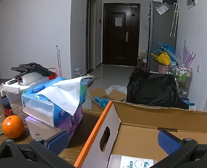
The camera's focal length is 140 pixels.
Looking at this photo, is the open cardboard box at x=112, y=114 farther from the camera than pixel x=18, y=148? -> yep
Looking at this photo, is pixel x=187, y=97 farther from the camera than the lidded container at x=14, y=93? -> yep
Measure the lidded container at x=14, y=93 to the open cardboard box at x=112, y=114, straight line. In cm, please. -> 27.2
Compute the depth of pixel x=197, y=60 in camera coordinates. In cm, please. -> 146.2
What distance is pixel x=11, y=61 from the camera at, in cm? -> 290.6
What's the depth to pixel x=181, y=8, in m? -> 2.061
